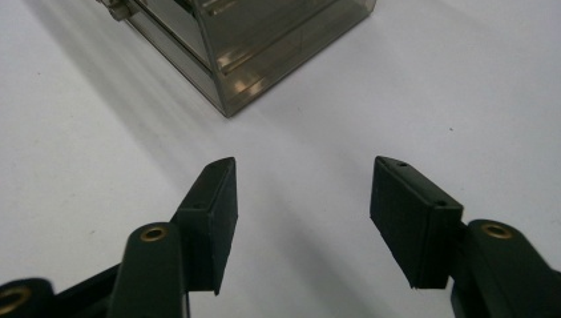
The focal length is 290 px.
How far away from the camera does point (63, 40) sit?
0.664ft

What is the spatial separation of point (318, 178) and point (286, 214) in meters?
0.03

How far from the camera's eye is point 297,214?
146 millimetres

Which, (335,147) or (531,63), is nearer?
(335,147)

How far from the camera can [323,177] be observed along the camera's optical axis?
6.07 inches

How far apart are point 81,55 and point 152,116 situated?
77 mm

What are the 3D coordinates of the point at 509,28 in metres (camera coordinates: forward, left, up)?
(0.200, -0.160, 0.091)

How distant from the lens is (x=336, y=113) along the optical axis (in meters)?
0.17

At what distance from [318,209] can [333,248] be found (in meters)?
0.02

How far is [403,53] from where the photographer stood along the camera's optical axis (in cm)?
19.1

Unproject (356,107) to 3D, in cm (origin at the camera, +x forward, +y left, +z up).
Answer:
(17.3, -4.6, 3.1)

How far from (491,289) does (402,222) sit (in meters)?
0.03

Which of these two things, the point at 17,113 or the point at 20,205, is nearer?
the point at 20,205

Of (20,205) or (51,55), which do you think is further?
(51,55)

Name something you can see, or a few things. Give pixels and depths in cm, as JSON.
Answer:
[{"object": "box", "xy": [265, 44], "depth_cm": 14.8}]

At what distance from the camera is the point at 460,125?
0.546 ft

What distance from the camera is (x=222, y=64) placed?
0.14m

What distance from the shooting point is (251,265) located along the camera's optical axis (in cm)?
13.6
